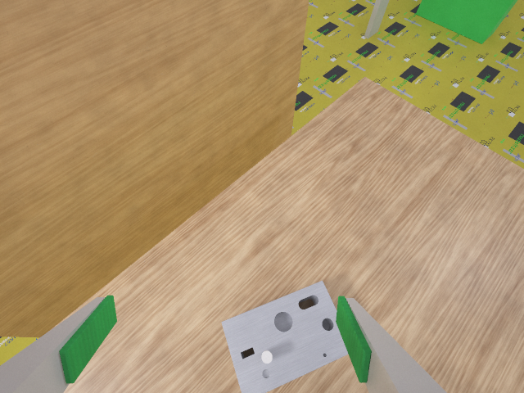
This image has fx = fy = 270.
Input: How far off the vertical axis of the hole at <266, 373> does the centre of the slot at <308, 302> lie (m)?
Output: 0.116 m
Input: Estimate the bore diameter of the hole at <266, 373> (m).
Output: 0.011 m
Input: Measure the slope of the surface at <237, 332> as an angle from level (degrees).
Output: 0 degrees
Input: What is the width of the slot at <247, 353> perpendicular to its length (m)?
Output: 0.009 m
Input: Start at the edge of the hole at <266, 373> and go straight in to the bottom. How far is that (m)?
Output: 0.004 m
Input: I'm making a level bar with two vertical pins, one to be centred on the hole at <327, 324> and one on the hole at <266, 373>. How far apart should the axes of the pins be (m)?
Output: 0.113 m
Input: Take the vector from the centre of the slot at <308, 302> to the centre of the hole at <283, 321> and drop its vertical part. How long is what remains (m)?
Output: 0.049 m
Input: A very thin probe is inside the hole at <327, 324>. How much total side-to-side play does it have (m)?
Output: 0.017 m
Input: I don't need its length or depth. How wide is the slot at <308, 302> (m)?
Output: 0.015 m
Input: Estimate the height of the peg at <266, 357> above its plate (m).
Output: 0.030 m
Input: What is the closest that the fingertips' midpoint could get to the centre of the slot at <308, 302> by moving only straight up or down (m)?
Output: 0.095 m
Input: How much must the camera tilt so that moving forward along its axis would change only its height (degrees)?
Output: 28 degrees
